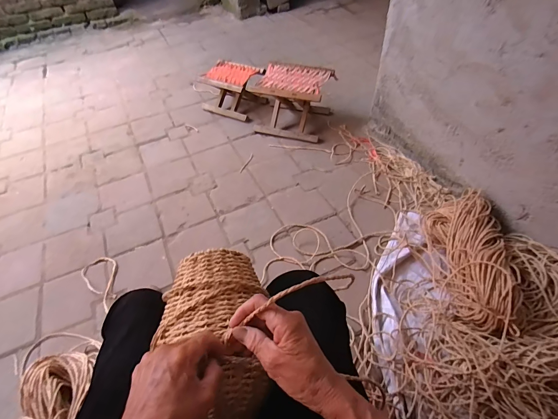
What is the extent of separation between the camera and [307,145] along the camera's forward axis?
148.4cm

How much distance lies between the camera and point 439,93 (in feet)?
3.711

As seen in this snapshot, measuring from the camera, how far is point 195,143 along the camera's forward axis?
1550 mm

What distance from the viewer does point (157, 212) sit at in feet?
4.085

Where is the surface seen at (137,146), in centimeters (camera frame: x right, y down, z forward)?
(-68.7, -30.3, 152.9)

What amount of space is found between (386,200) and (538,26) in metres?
0.665

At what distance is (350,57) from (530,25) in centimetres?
140.2

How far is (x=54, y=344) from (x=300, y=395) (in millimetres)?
949

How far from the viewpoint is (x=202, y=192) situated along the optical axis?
1298mm

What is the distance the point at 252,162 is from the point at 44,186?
3.021ft

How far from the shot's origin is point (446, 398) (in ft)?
2.578

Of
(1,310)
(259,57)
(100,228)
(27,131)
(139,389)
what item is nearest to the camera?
(139,389)

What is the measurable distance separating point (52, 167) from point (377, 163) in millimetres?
1493

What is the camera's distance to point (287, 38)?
227.2 centimetres

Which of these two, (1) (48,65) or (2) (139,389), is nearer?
(2) (139,389)

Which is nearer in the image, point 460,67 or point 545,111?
point 545,111

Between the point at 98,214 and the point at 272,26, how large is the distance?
1940 millimetres

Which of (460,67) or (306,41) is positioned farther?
(306,41)

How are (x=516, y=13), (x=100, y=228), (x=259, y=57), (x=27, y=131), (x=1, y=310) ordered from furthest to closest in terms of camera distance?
(x=259, y=57) → (x=27, y=131) → (x=100, y=228) → (x=1, y=310) → (x=516, y=13)

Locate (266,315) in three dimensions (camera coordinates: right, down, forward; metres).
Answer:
(-0.013, 0.112, 0.335)

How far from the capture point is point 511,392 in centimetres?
73.0

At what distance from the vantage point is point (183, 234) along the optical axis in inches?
46.01

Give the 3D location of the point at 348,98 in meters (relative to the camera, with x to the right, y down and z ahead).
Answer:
(0.398, -0.631, 1.796)
